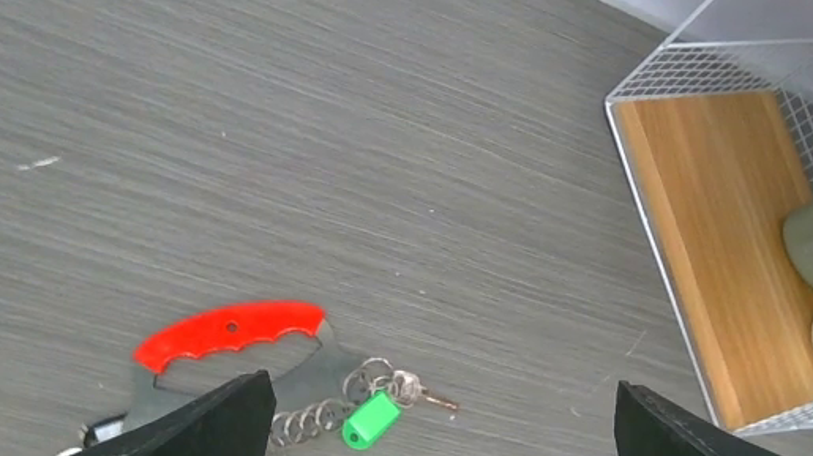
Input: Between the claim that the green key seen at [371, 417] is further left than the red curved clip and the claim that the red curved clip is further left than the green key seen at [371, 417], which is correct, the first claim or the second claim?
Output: The second claim.
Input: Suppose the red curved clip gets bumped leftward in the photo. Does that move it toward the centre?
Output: No.
